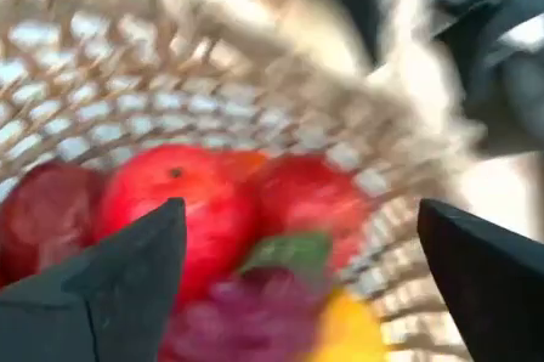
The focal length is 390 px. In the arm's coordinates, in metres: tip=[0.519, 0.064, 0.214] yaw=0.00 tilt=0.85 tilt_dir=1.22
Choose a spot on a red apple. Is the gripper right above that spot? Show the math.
Red apple: at (175, 171)
Spot straight below the gripper: (222, 257)
Offset right in the picture ≈ -0.026 m
Offset up in the picture ≈ 0.039 m
Picture right, in the arm's axes = (cos(yaw), sin(yaw)) = (cos(0.00), sin(0.00)) = (1.000, 0.000)
Picture up, in the arm's axes = (-sin(yaw), cos(yaw)) = (0.000, 1.000)
Move = offset right × picture right + offset up × picture up = -0.026 × (1.000, 0.000) + 0.039 × (0.000, 1.000) = (-0.026, 0.039) m
New position = tip + move = (0.519, 0.064) + (-0.026, 0.039) = (0.493, 0.103) m
Length of the move = √((-0.026)² + 0.039²) = 0.047 m
Lined up (within 0.02 m)? 0.047 ≥ 0.02, so no
